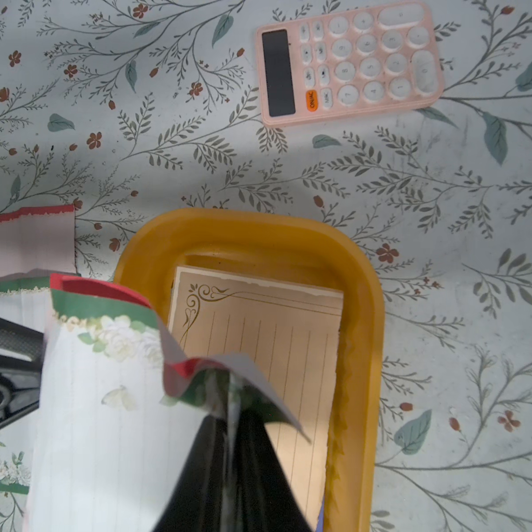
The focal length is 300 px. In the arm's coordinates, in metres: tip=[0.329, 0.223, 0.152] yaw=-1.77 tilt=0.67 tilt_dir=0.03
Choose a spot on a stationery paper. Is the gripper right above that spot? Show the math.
Stationery paper: pixel (98, 391)
Where the gripper would land: (238, 432)
Offset right in the picture ≈ -0.055 m
Offset up in the picture ≈ 0.008 m
Picture right, in the arm's axes = (cos(yaw), sin(yaw)) = (cos(-1.77), sin(-1.77)) = (-0.198, -0.980)
Picture up, in the arm's axes = (-sin(yaw), cos(yaw)) = (0.980, -0.198)
Move = offset right × picture right + offset up × picture up = -0.055 × (-0.198, -0.980) + 0.008 × (0.980, -0.198) = (0.019, 0.052) m
New position = tip + move = (0.329, 0.223) + (0.019, 0.052) = (0.348, 0.275) m
Length of the move = √(0.019² + 0.052²) = 0.055 m
Lined up (within 0.02 m)? 0.055 ≥ 0.02, so no
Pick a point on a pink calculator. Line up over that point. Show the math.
Pink calculator: pixel (348, 59)
Where the gripper would land: (238, 432)
Offset right in the picture ≈ 0.068 m
Offset up in the picture ≈ 0.230 m
Picture right, in the arm's axes = (cos(yaw), sin(yaw)) = (cos(-1.77), sin(-1.77)) = (-0.198, -0.980)
Picture up, in the arm's axes = (-sin(yaw), cos(yaw)) = (0.980, -0.198)
Move = offset right × picture right + offset up × picture up = 0.068 × (-0.198, -0.980) + 0.230 × (0.980, -0.198) = (0.212, -0.112) m
New position = tip + move = (0.329, 0.223) + (0.212, -0.112) = (0.541, 0.111) m
Length of the move = √(0.212² + (-0.112)²) = 0.240 m
Lined up before moving (within 0.02 m)? 0.240 ≥ 0.02, so no
